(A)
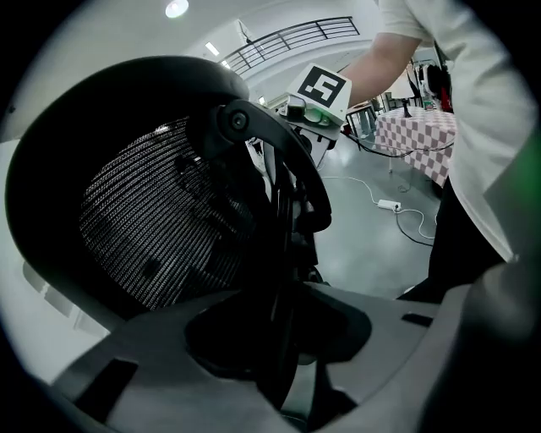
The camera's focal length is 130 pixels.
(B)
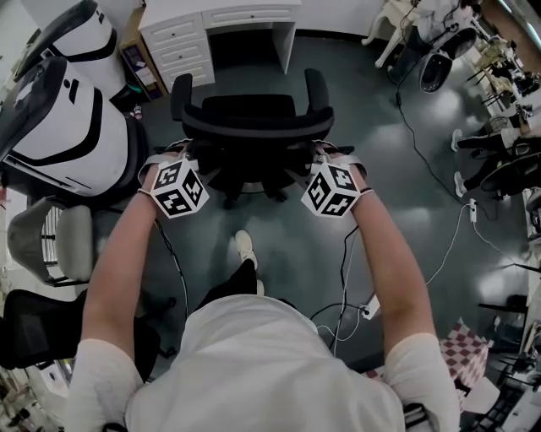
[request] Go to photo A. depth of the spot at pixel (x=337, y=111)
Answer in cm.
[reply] 14.4
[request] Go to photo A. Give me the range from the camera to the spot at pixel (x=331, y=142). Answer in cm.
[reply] 19.3
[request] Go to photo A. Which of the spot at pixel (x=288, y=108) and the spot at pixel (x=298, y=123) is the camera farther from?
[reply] spot at pixel (x=298, y=123)
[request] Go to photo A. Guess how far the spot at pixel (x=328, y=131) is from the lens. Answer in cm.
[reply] 18.1
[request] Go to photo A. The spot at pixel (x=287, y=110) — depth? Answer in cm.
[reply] 16.8
